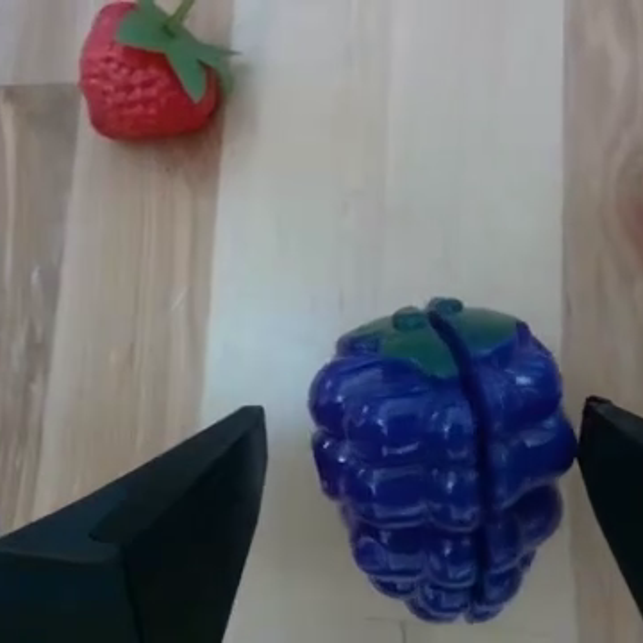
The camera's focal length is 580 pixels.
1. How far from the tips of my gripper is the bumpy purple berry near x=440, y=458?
1.9 cm
